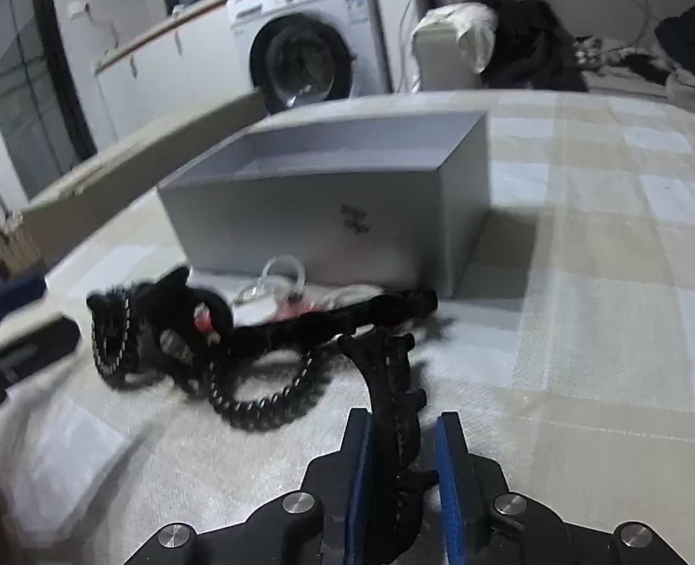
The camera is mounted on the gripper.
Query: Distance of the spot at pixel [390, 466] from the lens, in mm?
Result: Its depth is about 103 millimetres.
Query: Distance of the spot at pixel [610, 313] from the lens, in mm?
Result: Its depth is about 156 millimetres.
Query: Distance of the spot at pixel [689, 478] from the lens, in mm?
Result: Its depth is about 88 millimetres.
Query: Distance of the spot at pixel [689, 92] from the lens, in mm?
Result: Its depth is about 740 millimetres.
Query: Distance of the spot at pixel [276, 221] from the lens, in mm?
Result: Its depth is about 211 millimetres.
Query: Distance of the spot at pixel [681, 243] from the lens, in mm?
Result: Its depth is about 182 millimetres.
